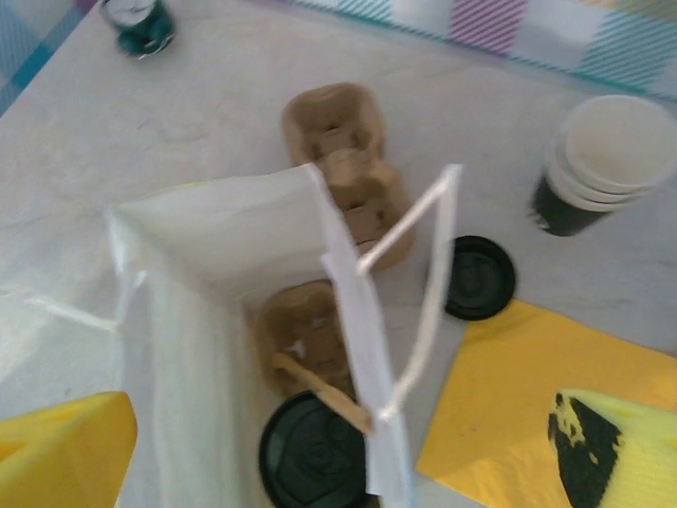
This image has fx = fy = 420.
Operator: The handle seen at column 407, row 287 — how far ahead of the fingertips along the approach axis in m? A rough figure will do. Answer in a sentence.
Robot: I'd say 0.33 m.
Operator: How far are the gripper fingertips from the yellow napkin seen at column 529, row 402 in m? A rough figure will do. Answer in a sentence.
Robot: It's 0.38 m.
Operator: Is the handle seen at column 407, row 287 found on the right side of the jaws from the camera's view?
Robot: yes
